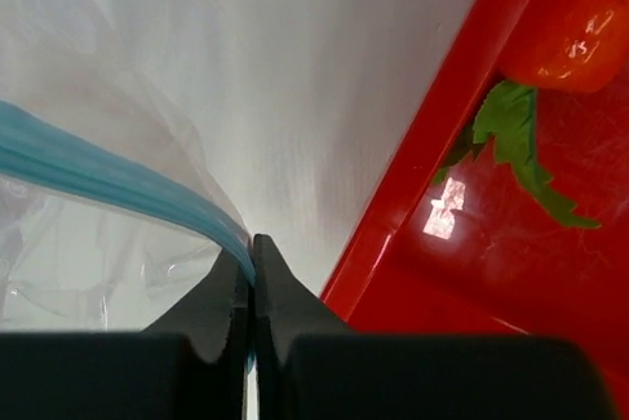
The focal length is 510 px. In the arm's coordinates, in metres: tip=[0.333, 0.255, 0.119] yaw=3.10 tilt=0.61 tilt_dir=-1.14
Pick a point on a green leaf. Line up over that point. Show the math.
Green leaf: pixel (505, 119)
Where the gripper would land: (319, 150)
Gap right in the image ≈ 0.075 m
Gap up in the image ≈ 0.027 m
Image right, in the arm's axes = (cos(yaw), sin(yaw)) = (cos(3.10), sin(3.10)) = (-0.999, 0.042)
Image up, in the arm's axes = (-sin(yaw), cos(yaw)) = (-0.042, -0.999)
Move = gap right * image right + gap up * image up = 0.075 * (-0.999, 0.042) + 0.027 * (-0.042, -0.999) = (-0.076, -0.024) m
New position = tip + move = (0.333, 0.255) + (-0.076, -0.024) = (0.257, 0.231) m
Distance to move = sqrt((-0.076)^2 + (-0.024)^2) = 0.080 m
Lined up to begin with (within 0.02 m)? 0.080 >= 0.02, so no
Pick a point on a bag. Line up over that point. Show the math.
Bag: pixel (23, 87)
Where the gripper would land: (319, 150)
Gap right in the image ≈ -0.161 m
Gap up in the image ≈ 0.025 m
Image right, in the arm's axes = (cos(yaw), sin(yaw)) = (cos(3.10), sin(3.10)) = (-0.999, 0.042)
Image up, in the arm's axes = (-sin(yaw), cos(yaw)) = (-0.042, -0.999)
Move = gap right * image right + gap up * image up = -0.161 * (-0.999, 0.042) + 0.025 * (-0.042, -0.999) = (0.160, -0.032) m
New position = tip + move = (0.333, 0.255) + (0.160, -0.032) = (0.493, 0.223) m
Distance to move = sqrt(0.160^2 + (-0.032)^2) = 0.163 m
Lined up to begin with (within 0.02 m)? 0.163 >= 0.02, so no
